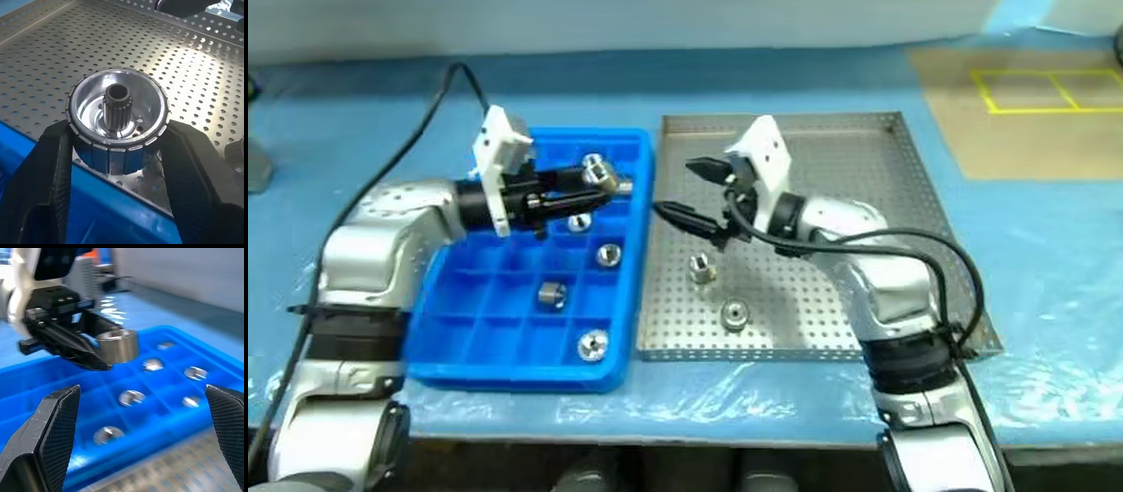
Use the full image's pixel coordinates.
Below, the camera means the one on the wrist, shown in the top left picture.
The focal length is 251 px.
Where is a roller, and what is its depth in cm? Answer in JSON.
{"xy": [116, 118], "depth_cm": 8.8}
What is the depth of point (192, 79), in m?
0.362
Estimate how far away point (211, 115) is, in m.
0.314
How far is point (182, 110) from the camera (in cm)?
31.6
